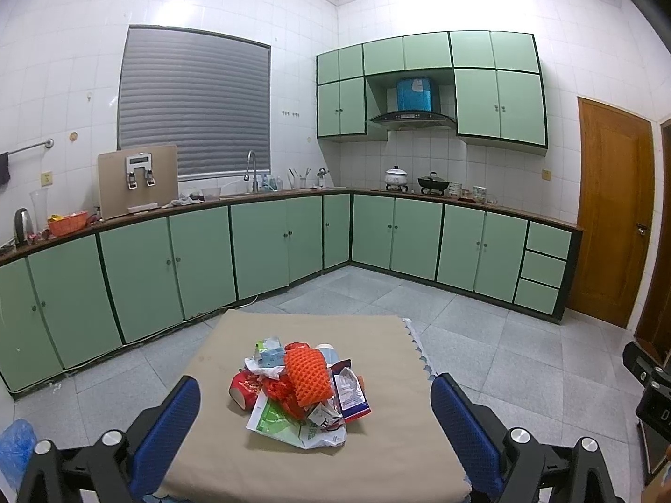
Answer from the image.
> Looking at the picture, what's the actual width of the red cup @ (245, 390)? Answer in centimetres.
5.3 centimetres
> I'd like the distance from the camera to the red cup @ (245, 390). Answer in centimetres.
49.5 centimetres
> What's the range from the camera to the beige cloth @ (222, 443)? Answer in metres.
0.421 metres
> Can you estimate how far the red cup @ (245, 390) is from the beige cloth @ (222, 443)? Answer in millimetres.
112 millimetres
